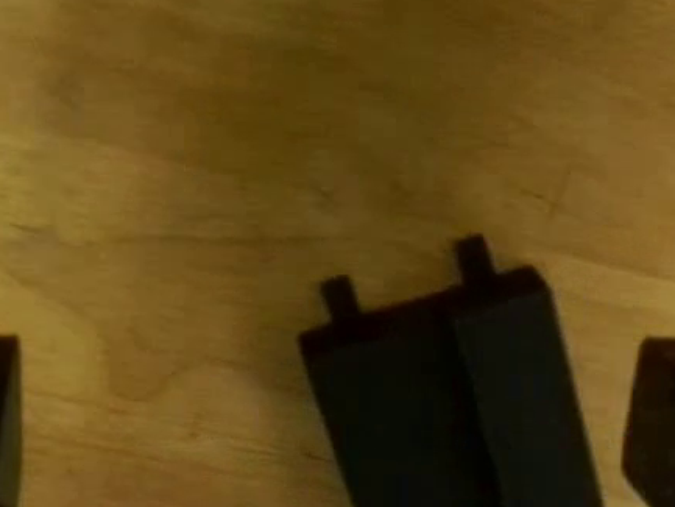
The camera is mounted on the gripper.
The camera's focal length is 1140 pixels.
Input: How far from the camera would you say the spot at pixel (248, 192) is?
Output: around 29.2 cm
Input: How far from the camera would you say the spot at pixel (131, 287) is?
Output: around 29.8 cm
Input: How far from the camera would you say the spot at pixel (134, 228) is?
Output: around 29.1 cm
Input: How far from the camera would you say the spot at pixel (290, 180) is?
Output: around 29.2 cm
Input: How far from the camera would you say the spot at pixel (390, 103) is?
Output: around 28.7 cm
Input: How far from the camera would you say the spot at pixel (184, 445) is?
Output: around 32.0 cm
